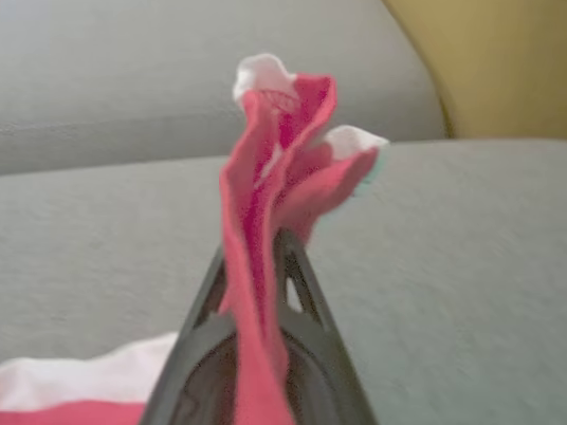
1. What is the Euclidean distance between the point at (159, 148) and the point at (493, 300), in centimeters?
33.3 centimeters
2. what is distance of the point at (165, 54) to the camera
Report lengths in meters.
Depth: 0.514 meters.
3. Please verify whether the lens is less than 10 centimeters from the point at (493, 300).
no
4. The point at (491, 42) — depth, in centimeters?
Looks like 47.2 centimeters.
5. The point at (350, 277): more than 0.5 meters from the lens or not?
no
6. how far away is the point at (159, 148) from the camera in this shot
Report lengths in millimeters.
The camera is 482 millimeters from the point at (159, 148).
